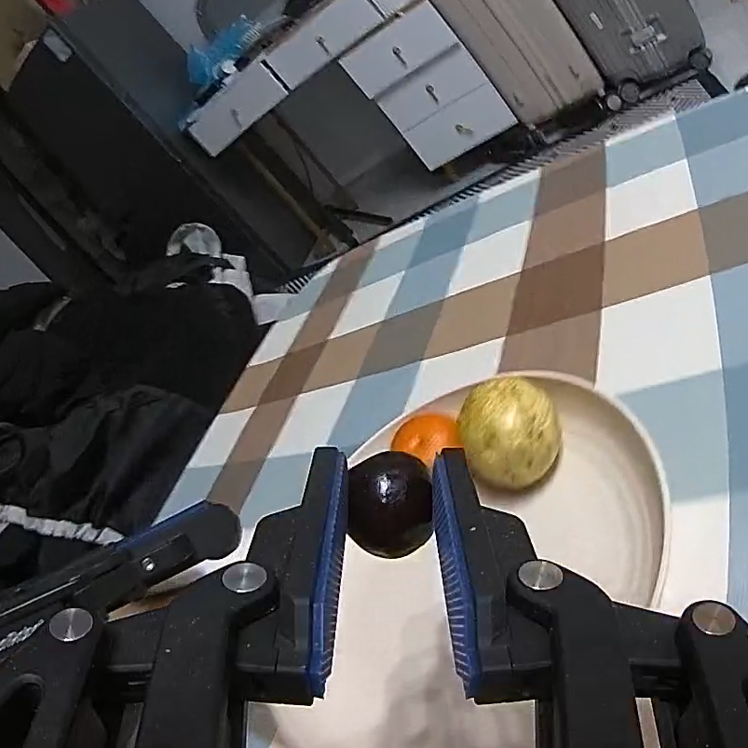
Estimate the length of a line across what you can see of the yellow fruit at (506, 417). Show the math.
Actual size ~ 5.1 cm
Edges: (496, 378), (525, 488)
Size in the image = sqrt((525 - 496)**2 + (488 - 378)**2) = 114 px
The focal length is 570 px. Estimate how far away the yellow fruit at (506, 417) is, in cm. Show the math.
Depth = focal length * actual size / size in the image = 570 * 5.1 / 114 = 25.5 cm
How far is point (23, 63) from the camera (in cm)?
186.5
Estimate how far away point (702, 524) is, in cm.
18.8
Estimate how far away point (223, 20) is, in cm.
211.4
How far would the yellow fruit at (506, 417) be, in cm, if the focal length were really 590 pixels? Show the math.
Depth = focal length * actual size / size in the image = 590 * 5.1 / 114 = 26.4 cm
